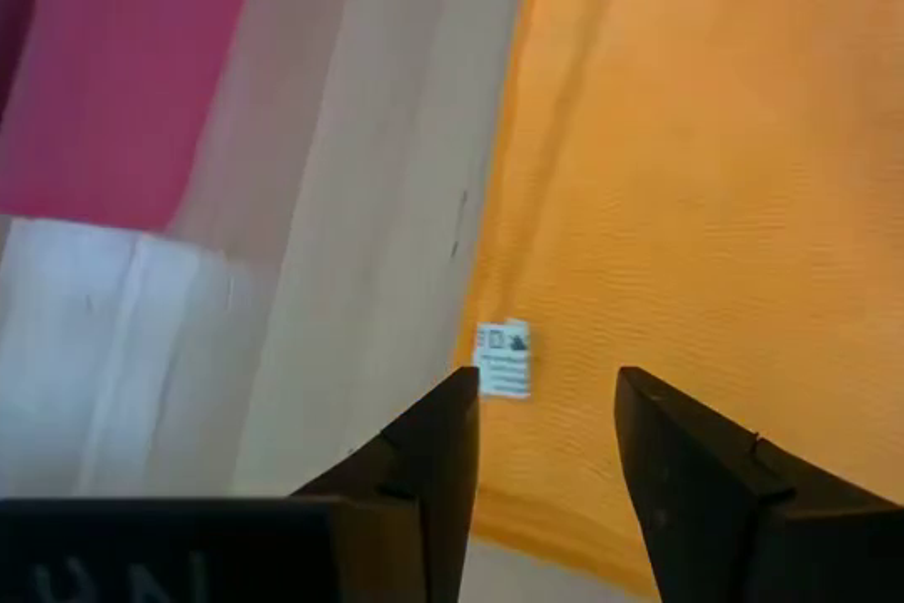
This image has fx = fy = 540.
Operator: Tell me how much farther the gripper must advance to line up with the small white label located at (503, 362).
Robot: 5.1 cm.
